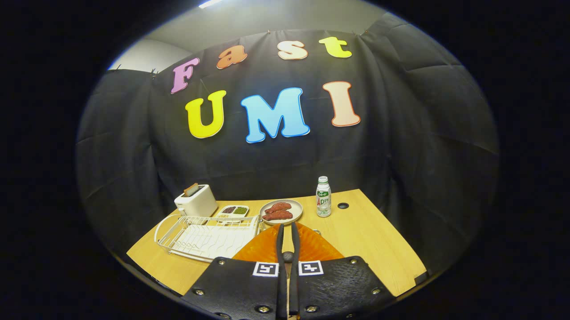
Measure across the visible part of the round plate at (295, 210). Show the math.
Actual span ~ 20.1 cm
Opposite edges: (259, 212), (302, 211)
Span in the image = sqrt((302 - 259)**2 + (212 - 211)**2) = 43 px
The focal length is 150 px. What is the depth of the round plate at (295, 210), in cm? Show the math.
Distance from the camera = focal length * actual span / span in the image = 150 * 20.1 / 43 = 70.1 cm
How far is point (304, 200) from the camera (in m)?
0.78
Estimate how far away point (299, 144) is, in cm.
76.3
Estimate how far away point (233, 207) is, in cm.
72.9
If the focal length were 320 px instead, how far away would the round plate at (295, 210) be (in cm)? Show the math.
Distance from the camera = focal length * actual span / span in the image = 320 * 20.1 / 43 = 149.6 cm
